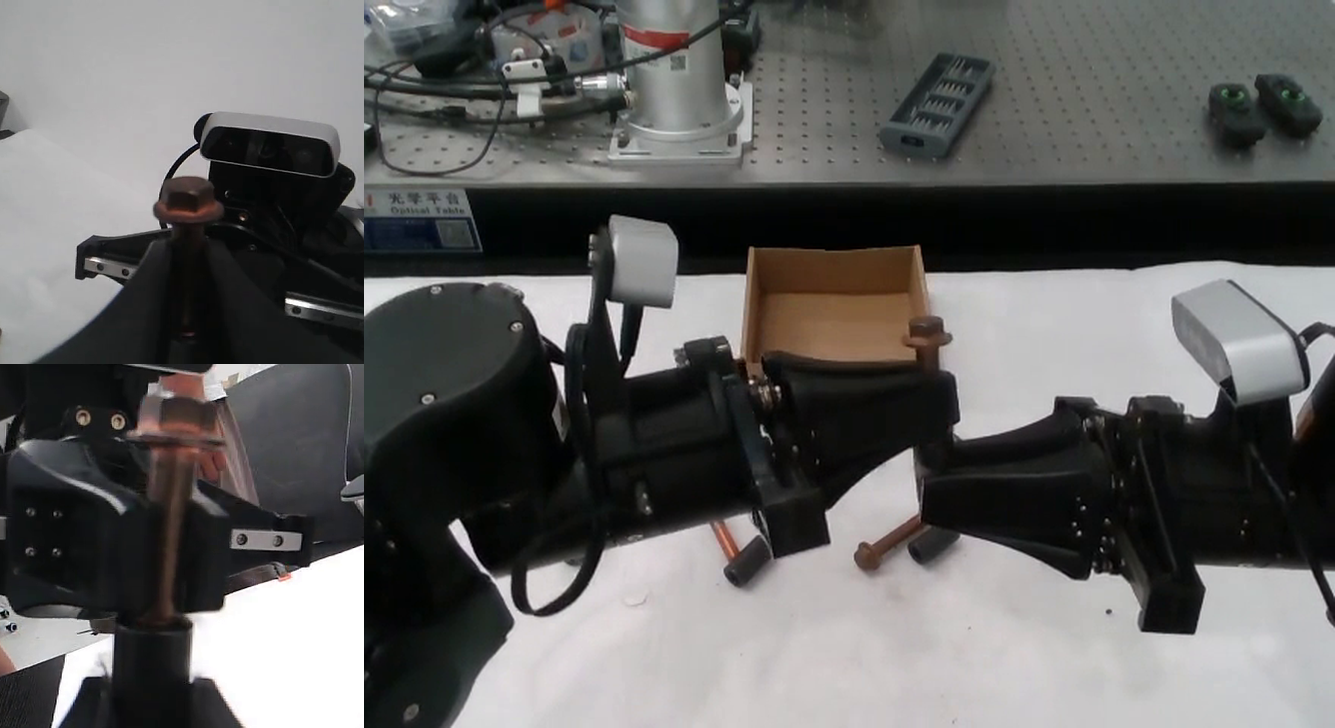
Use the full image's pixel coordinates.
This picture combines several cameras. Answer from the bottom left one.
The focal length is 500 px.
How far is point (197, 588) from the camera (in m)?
0.10
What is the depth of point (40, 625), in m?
3.08
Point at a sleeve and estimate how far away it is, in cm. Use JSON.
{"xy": [149, 689], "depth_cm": 10.1}
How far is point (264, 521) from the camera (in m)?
0.19
